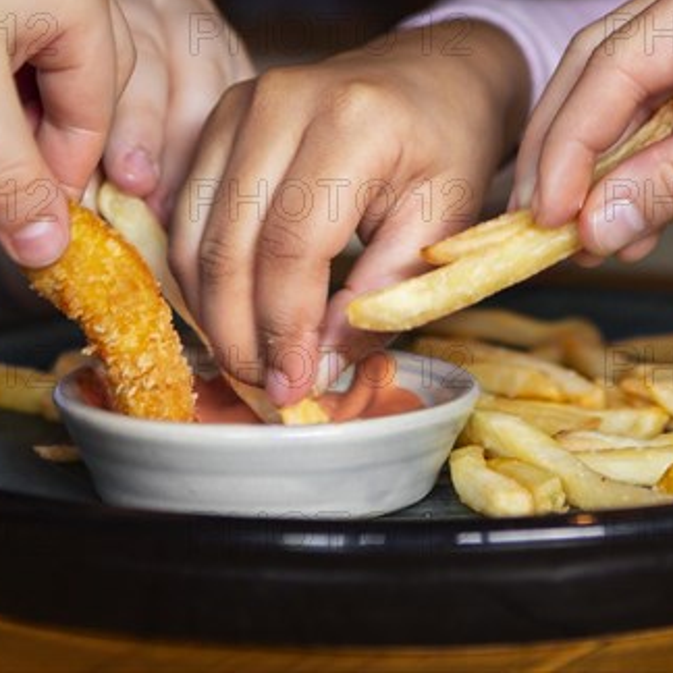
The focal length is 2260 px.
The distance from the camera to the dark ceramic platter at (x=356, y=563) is 18.4 inches.
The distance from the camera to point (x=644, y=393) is 24.4 inches.
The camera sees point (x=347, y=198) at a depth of 23.0 inches.
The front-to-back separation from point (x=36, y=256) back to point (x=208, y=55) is 6.8 inches.
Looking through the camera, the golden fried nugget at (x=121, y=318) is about 22.3 inches away.
